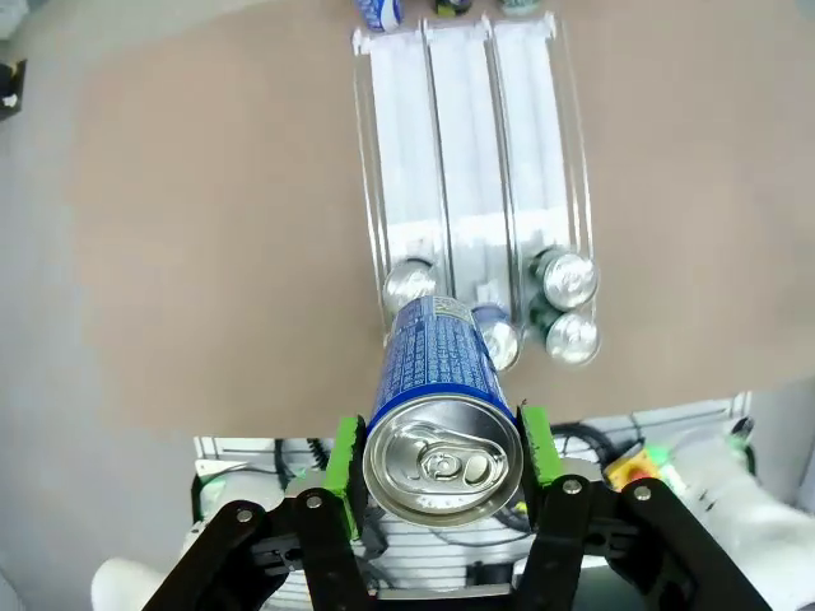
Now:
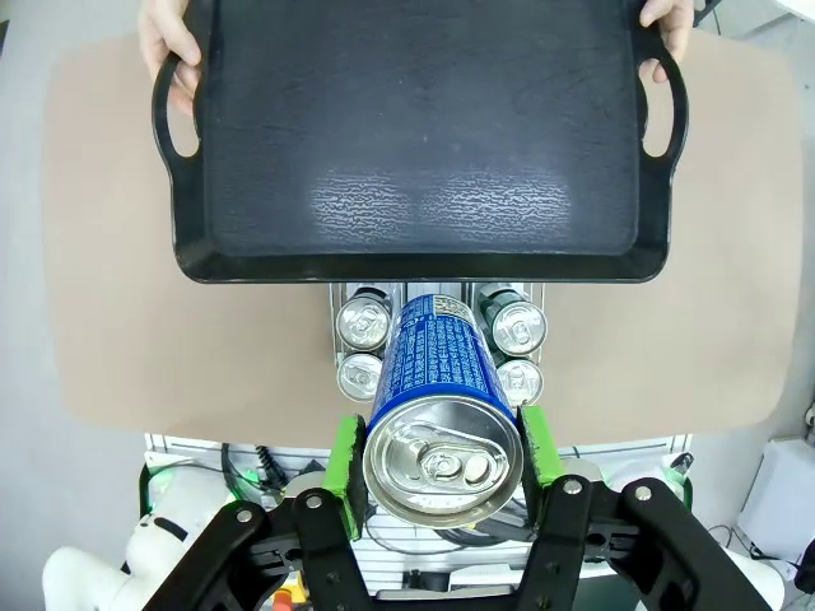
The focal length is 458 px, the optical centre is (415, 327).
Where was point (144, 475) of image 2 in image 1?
[196, 485]
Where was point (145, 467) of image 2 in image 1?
[197, 477]
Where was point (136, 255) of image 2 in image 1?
[175, 256]
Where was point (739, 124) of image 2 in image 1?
[757, 72]
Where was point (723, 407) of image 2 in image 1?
[780, 362]
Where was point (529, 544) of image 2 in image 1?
hidden
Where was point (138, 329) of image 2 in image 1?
[181, 330]
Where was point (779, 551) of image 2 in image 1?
out of view
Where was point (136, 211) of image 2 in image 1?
[172, 213]
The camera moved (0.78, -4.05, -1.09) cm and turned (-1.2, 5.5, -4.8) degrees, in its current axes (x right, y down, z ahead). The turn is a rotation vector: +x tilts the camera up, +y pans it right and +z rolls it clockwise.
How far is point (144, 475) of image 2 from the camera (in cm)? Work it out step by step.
In image 1: (196, 485)
Lens distortion: too large to triangulate
Depth by eye ≈ 77.2 cm
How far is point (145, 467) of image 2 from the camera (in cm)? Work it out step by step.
In image 1: (197, 477)
Lens distortion: too large to triangulate
Depth by eye ≈ 78.5 cm
